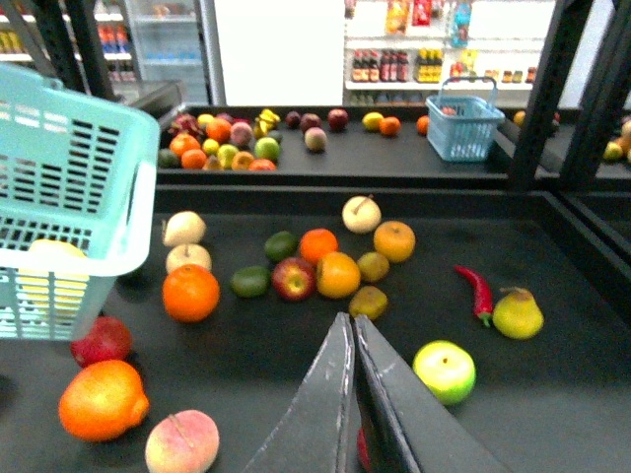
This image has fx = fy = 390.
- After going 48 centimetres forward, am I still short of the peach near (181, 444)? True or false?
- false
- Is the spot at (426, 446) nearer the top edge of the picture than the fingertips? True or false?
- false
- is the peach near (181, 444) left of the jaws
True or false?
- true
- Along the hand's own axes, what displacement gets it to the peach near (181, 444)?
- left: 16.5 centimetres / down: 36.6 centimetres / forward: 19.9 centimetres
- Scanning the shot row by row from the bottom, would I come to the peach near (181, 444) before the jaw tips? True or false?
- true
